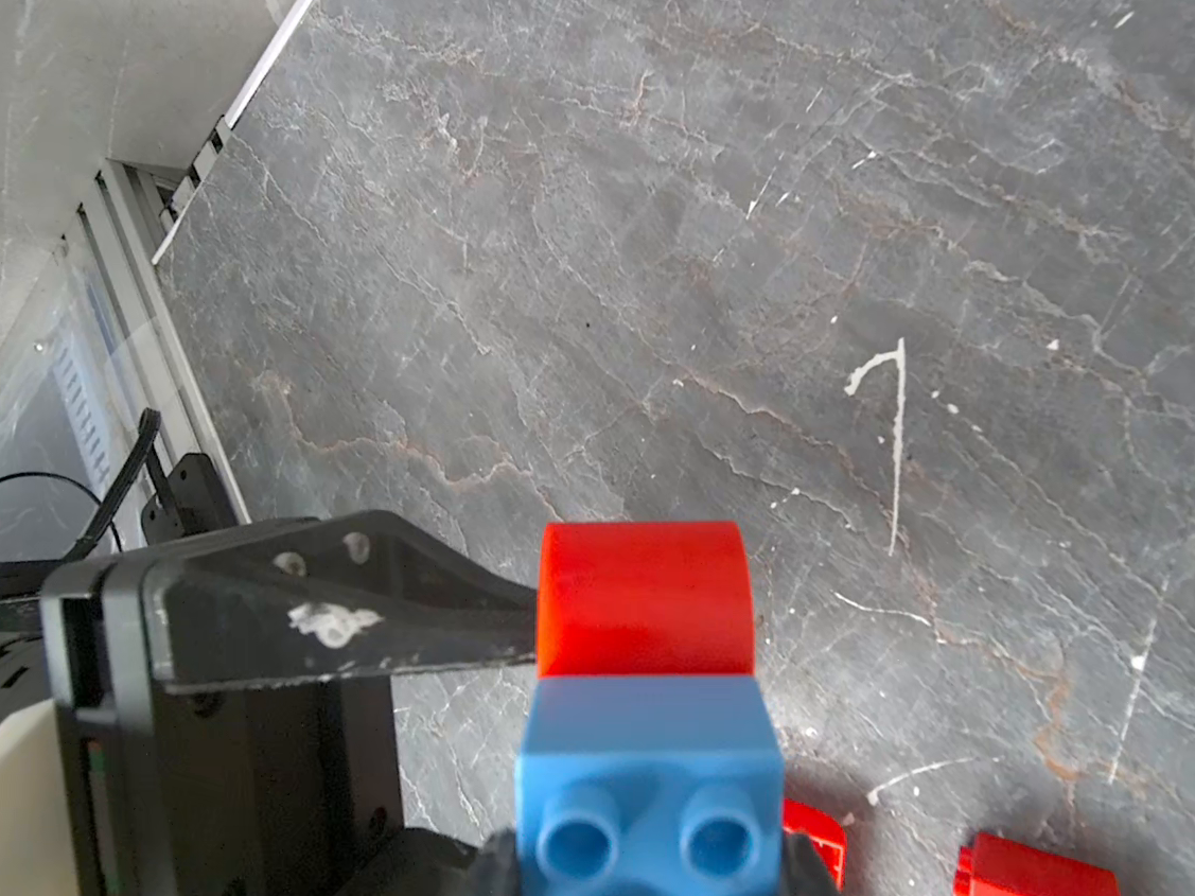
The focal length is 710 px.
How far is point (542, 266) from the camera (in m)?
0.315
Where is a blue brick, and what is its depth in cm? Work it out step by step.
Pixel: (652, 761)
Endpoints: (523, 885), (776, 885)
Span in pixels = 776 - 523 = 253 px
True span ≈ 2.9 cm
Depth = focal length * true span / span in pixels = 710 * 2.9 / 253 = 8.1 cm
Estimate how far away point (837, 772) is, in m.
0.253
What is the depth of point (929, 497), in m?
0.240
